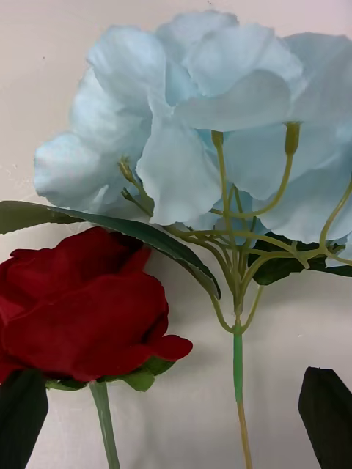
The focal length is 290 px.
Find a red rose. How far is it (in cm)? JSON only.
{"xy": [93, 303], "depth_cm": 10.1}
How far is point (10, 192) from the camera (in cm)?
17.3
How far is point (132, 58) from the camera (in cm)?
8.0
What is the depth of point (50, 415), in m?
0.161
